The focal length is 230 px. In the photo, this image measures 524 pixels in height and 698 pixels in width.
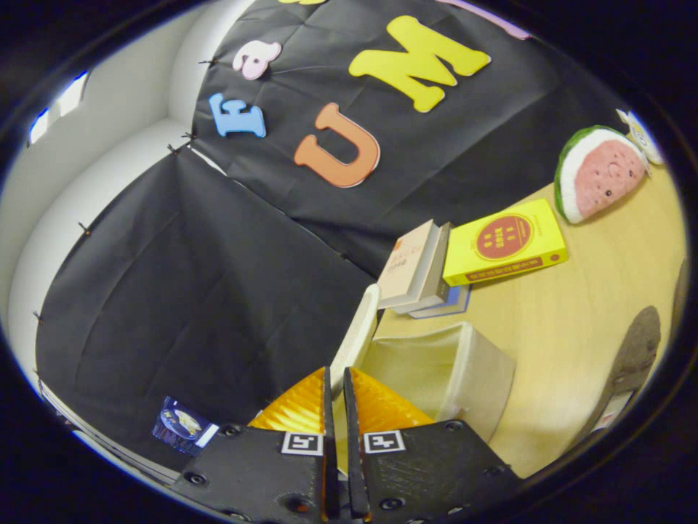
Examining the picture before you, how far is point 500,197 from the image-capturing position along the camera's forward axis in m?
0.597

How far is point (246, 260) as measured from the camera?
991 millimetres

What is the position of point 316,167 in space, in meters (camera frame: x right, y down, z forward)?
(-0.128, -0.438, 0.873)

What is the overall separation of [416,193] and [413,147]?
0.619 feet

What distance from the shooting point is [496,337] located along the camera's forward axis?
1.077 feet

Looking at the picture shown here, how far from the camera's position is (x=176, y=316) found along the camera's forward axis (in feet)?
2.470

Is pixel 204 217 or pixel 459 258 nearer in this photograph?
pixel 459 258

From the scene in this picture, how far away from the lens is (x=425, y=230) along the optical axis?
625mm

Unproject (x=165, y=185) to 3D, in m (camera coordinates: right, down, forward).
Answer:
(-0.975, -0.476, 0.893)

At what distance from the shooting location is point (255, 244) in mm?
1024

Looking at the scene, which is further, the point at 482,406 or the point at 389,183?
the point at 389,183

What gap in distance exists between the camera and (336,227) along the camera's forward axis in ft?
3.390

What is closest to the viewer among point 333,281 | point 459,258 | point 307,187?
point 459,258

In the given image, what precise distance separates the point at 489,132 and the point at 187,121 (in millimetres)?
1634

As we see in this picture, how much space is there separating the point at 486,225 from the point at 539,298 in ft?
0.786

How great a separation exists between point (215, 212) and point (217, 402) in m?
1.021

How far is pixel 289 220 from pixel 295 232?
0.259ft

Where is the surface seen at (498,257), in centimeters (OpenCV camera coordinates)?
(29.2, -1.2, 39.1)

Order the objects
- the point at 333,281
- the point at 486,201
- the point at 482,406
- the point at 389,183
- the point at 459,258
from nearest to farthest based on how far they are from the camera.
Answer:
the point at 482,406 → the point at 459,258 → the point at 486,201 → the point at 389,183 → the point at 333,281

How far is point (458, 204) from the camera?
0.699 m

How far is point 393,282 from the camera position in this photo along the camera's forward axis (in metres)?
0.576

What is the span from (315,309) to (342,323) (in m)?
0.143

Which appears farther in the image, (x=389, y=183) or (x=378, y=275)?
(x=378, y=275)
